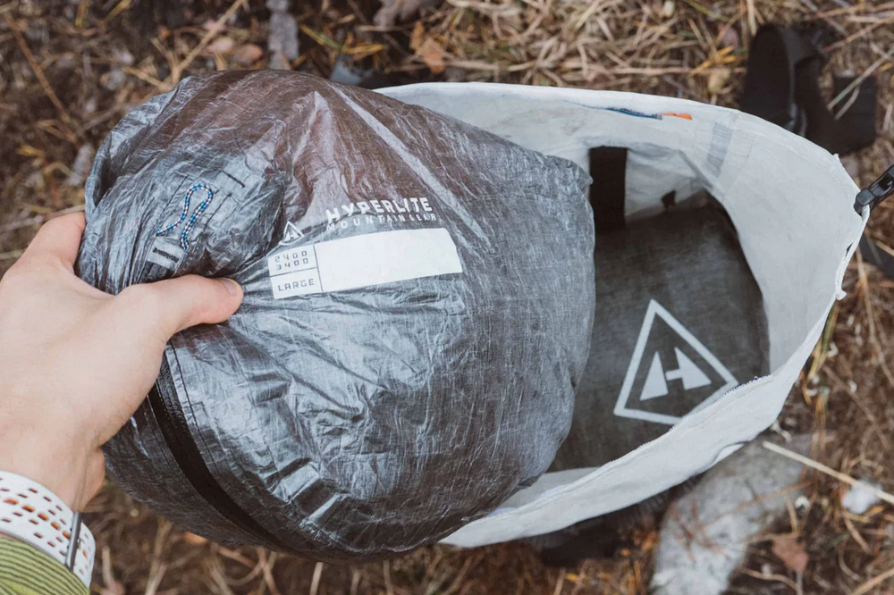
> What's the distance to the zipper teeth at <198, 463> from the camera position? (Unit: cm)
42.4cm.
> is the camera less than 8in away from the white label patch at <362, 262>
No.
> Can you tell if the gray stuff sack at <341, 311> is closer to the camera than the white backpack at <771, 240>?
Yes.
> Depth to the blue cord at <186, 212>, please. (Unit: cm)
41.1cm.
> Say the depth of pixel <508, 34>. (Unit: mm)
802mm.
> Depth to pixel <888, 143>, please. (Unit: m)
0.782m.
